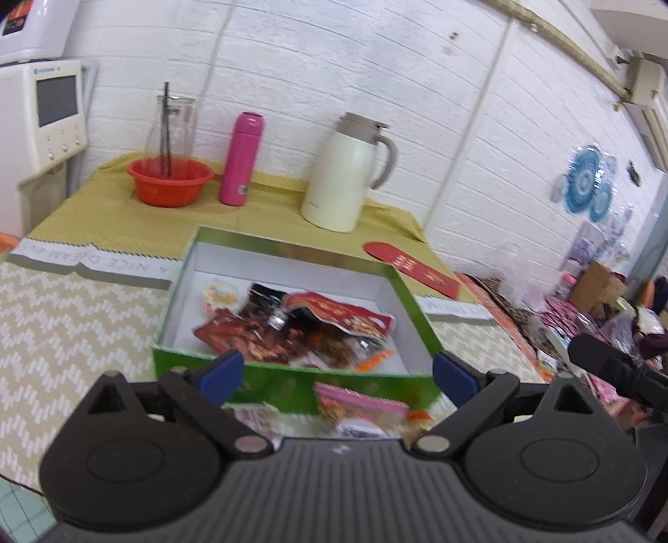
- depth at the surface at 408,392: 11.0 in
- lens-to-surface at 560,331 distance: 32.5 in
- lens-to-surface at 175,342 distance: 11.0 in
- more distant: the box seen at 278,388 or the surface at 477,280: the surface at 477,280
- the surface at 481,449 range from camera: 2.1 in
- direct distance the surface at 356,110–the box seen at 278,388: 25.6 in
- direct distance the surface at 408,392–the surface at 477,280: 31.6 in
